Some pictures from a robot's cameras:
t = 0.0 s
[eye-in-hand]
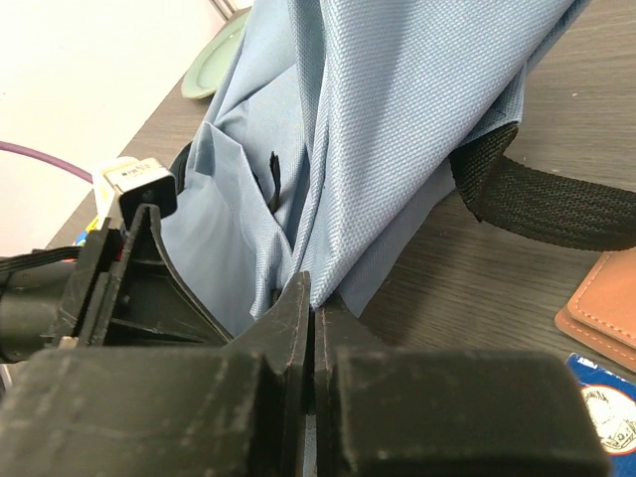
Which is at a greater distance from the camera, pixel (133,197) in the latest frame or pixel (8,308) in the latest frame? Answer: The more distant is pixel (133,197) in the latest frame.
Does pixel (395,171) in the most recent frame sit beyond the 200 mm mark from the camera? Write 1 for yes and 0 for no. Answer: 0
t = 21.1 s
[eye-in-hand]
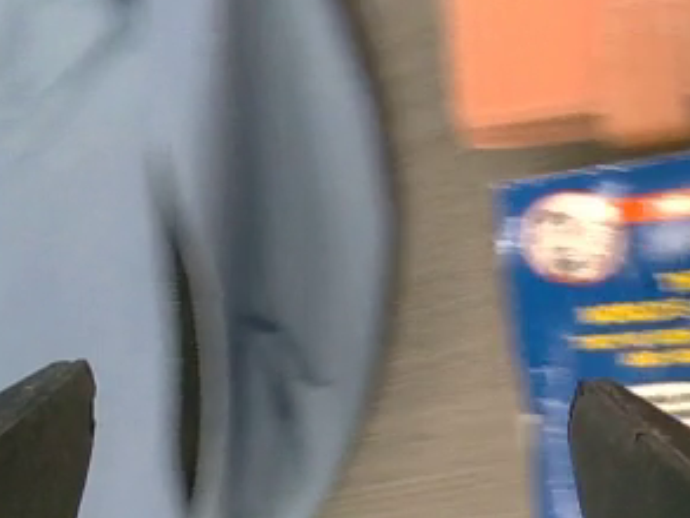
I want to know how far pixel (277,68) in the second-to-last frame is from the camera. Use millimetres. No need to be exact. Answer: The camera is 291 mm from pixel (277,68) in the second-to-last frame.
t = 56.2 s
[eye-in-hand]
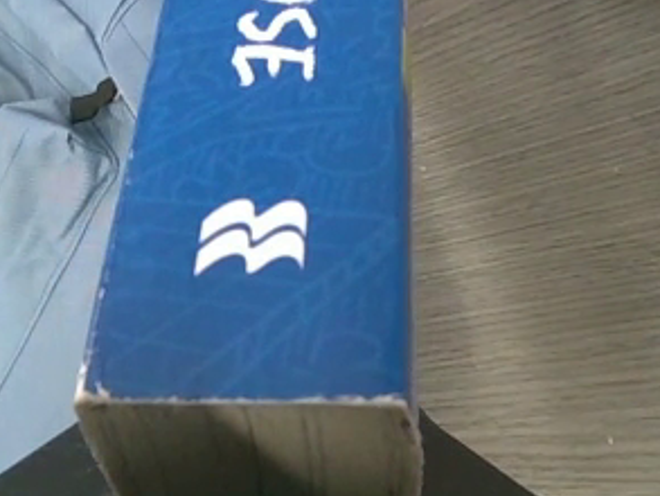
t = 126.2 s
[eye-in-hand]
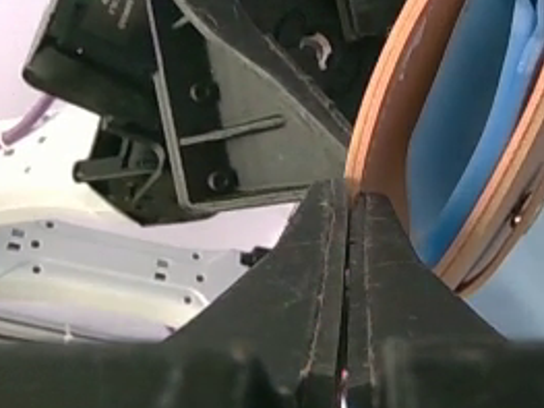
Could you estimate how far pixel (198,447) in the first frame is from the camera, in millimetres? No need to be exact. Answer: Its depth is about 34 mm.
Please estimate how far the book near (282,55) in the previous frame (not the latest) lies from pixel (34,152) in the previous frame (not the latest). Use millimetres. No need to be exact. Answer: My estimate is 310 mm.
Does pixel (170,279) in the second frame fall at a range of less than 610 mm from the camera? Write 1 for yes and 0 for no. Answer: 1
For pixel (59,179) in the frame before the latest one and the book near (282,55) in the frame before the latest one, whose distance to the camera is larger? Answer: Pixel (59,179) in the frame before the latest one is more distant.
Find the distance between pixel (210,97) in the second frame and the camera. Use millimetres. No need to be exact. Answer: Approximately 278 mm.
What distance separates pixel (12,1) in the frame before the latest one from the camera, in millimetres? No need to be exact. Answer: Looks like 388 mm.
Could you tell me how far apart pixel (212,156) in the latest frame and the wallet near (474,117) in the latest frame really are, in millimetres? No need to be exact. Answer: 140 mm
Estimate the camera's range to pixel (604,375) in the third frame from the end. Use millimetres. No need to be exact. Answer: Estimated at 233 mm.
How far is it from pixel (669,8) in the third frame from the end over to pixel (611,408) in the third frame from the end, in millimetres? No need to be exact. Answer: Around 135 mm.
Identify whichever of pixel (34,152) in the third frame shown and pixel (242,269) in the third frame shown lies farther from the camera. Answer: Looks like pixel (34,152) in the third frame shown.
